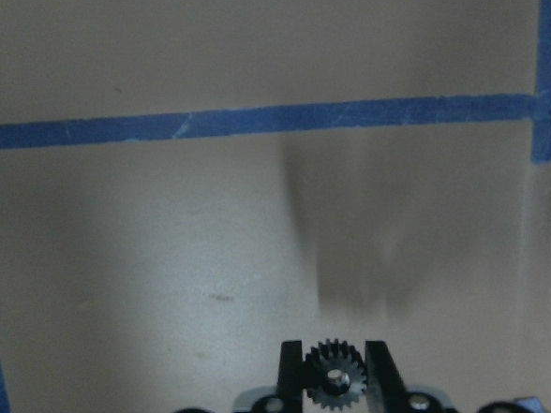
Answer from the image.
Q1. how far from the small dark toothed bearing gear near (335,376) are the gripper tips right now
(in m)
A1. About 0.006 meters.

